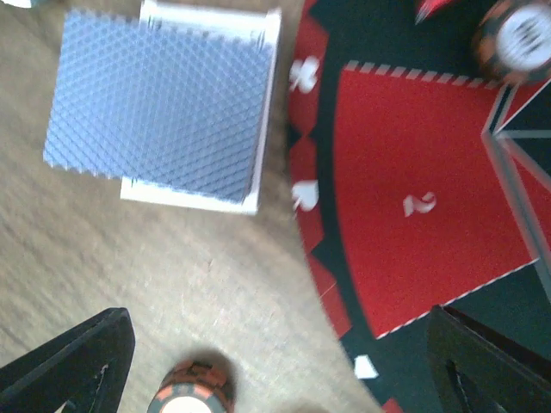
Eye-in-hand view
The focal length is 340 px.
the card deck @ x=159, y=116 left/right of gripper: Left.
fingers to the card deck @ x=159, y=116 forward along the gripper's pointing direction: 6.5 cm.
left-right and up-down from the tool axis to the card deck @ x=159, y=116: Left: 4.8 cm / up: 4.7 cm.
